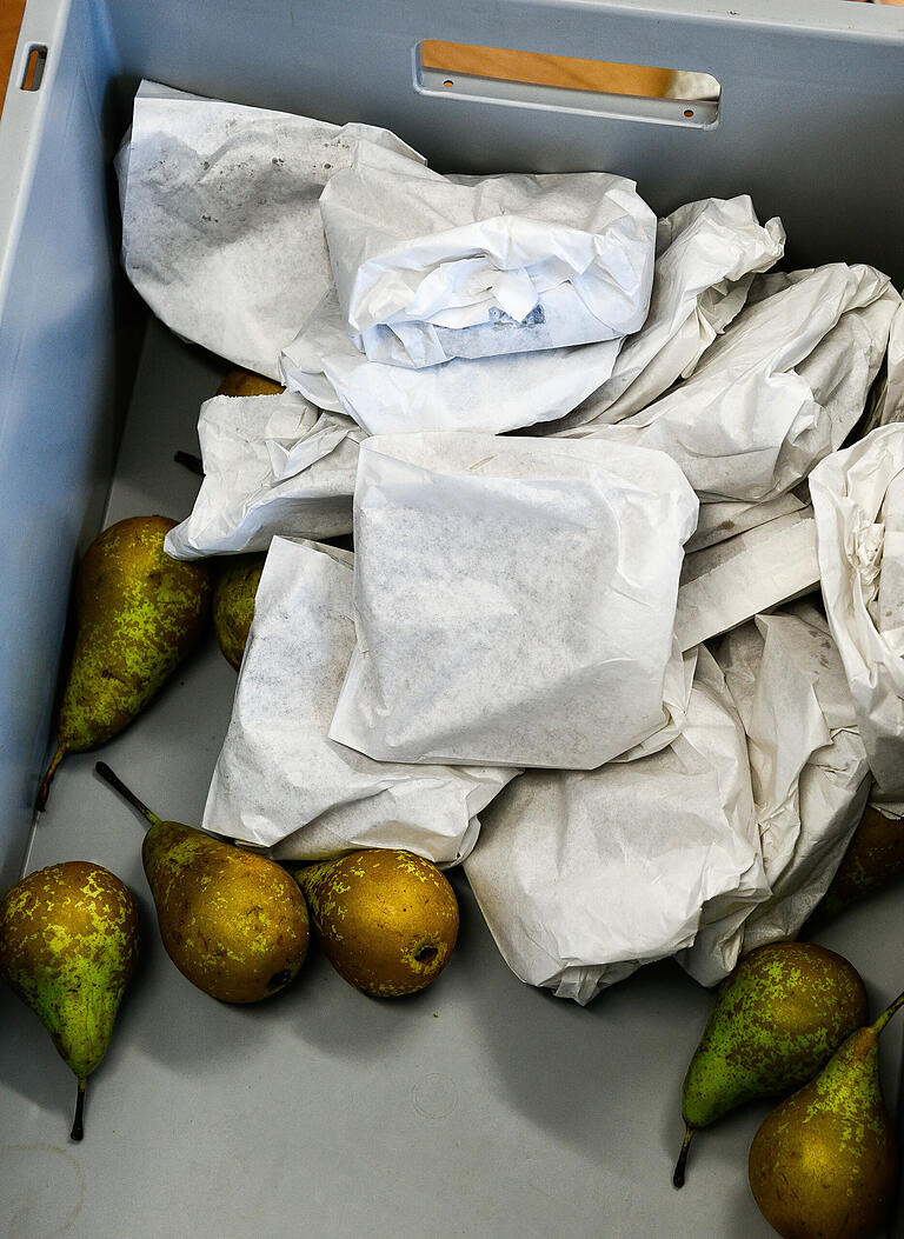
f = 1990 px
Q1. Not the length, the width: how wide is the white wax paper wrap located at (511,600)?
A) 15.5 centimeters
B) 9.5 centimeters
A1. A) 15.5 centimeters

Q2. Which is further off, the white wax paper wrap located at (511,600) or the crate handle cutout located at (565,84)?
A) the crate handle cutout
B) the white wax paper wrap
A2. A) the crate handle cutout

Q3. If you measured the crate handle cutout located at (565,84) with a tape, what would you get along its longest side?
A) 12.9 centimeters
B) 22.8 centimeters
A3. A) 12.9 centimeters

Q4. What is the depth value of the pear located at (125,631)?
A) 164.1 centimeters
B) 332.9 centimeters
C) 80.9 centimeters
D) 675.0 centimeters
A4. C) 80.9 centimeters

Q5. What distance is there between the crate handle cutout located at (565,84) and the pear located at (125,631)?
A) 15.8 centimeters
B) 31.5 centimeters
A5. B) 31.5 centimeters

